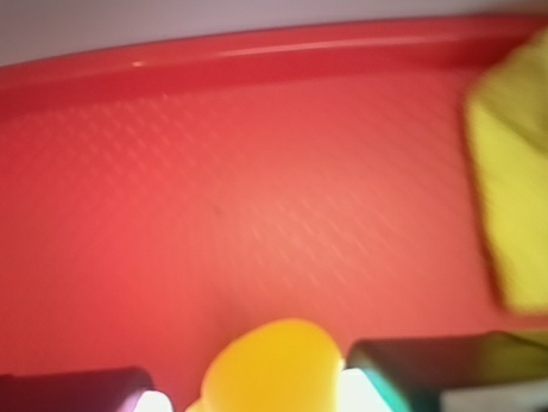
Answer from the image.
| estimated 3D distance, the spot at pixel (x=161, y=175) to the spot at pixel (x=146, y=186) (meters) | 0.008 |
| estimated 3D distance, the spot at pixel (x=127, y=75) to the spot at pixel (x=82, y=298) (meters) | 0.101 |
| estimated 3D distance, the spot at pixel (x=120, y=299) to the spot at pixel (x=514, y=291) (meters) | 0.167 |
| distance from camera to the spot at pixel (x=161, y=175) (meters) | 0.177 |
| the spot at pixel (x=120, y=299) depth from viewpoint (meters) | 0.167 |
